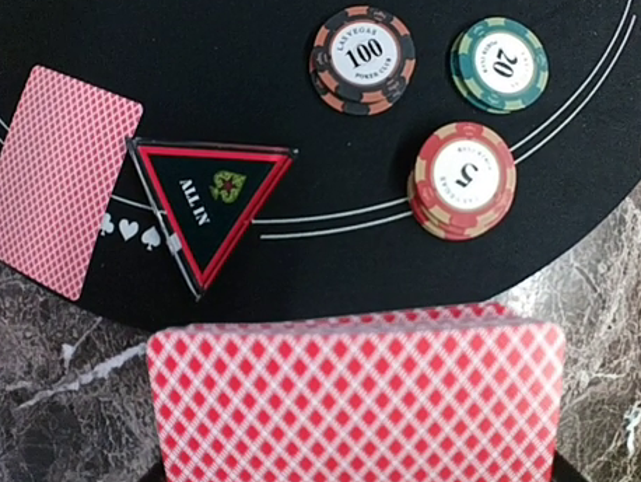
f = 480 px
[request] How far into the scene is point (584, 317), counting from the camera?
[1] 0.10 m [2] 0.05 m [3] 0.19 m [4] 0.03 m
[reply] 3
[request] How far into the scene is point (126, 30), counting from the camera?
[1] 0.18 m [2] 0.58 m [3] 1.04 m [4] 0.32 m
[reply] 1
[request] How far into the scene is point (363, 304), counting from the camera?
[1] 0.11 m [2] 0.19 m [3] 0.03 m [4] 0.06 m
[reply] 2
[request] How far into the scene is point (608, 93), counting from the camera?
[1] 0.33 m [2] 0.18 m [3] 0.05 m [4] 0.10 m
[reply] 2
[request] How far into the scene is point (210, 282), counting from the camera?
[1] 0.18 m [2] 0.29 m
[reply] 1
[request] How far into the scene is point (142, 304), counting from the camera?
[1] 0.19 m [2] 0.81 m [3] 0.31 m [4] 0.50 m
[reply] 1
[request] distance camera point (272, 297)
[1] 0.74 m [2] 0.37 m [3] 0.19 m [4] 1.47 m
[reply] 3
